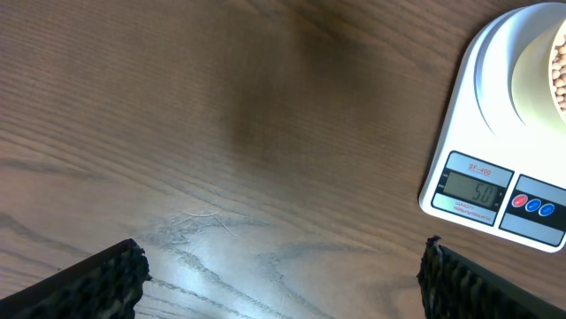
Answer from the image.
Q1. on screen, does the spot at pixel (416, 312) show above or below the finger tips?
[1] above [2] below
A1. [2]

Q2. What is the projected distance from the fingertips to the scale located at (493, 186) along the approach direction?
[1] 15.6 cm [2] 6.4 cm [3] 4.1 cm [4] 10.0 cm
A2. [1]

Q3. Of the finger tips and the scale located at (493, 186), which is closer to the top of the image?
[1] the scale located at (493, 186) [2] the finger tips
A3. [1]

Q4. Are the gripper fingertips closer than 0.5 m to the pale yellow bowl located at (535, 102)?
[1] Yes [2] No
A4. [1]

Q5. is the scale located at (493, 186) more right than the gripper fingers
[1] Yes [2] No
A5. [1]

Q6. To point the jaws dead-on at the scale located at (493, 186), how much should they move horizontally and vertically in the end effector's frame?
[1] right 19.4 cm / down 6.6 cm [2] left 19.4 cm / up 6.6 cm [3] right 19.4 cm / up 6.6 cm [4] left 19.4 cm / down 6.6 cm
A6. [1]

